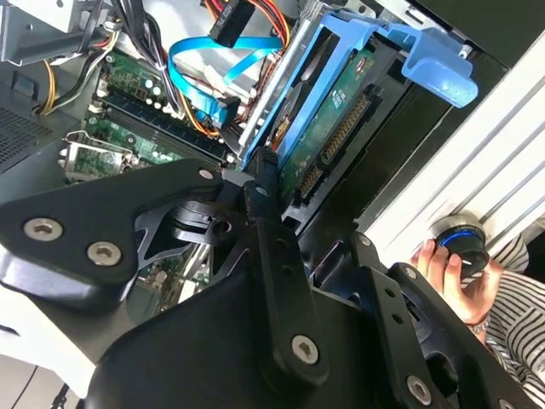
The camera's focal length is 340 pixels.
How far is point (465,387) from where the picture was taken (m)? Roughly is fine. 0.08 m
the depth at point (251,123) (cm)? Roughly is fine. 23 cm
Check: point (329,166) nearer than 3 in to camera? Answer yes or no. No
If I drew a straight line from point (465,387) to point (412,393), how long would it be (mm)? 30 mm
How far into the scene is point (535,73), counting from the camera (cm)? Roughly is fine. 34 cm
